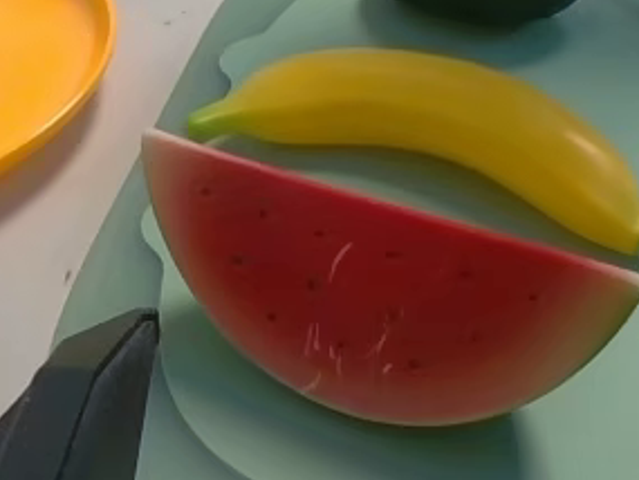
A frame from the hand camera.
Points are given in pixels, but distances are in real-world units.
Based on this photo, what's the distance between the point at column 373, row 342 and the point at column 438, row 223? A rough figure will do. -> 33 millimetres
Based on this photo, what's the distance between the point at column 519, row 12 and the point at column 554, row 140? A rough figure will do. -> 104 millimetres
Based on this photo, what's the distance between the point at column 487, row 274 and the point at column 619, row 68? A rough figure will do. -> 192 millimetres
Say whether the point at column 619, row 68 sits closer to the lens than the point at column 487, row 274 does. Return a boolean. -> false
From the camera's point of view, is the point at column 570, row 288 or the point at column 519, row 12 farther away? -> the point at column 519, row 12
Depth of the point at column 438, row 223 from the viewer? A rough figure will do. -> 184 millimetres
